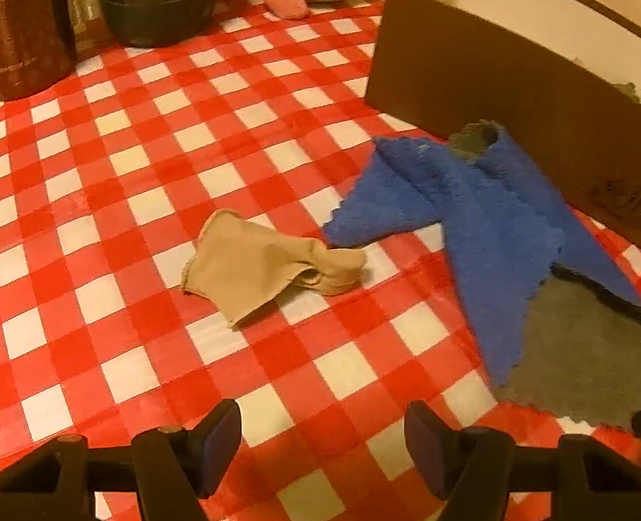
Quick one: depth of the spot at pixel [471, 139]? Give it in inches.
Close to 12.3 in.

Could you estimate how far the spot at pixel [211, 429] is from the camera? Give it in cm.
It's 10.7 cm away.

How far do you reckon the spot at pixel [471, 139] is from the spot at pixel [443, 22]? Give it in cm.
Around 9.0 cm, point to point.

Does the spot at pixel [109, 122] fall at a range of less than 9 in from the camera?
no

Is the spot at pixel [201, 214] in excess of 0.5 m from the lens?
no

